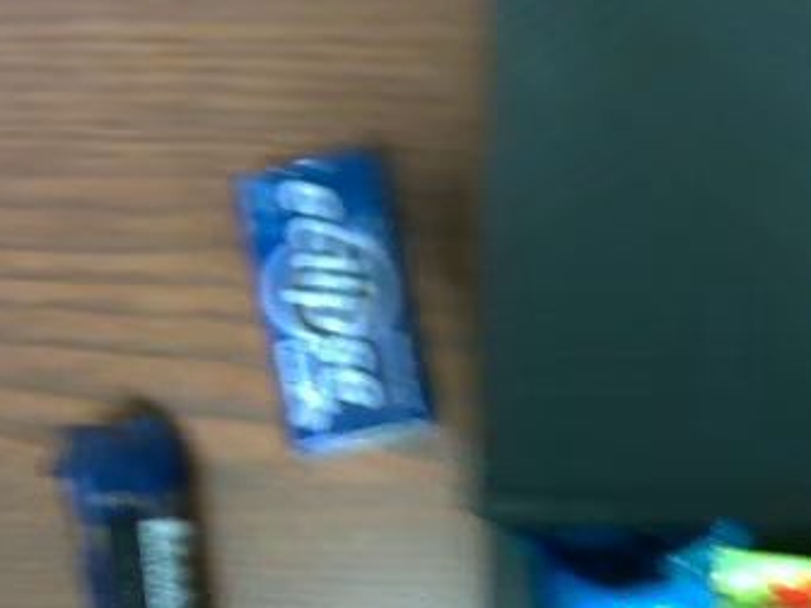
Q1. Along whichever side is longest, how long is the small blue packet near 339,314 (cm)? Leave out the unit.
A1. 7.8

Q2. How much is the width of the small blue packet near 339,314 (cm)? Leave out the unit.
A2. 3.8

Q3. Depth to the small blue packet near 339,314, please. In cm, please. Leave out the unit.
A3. 20.5

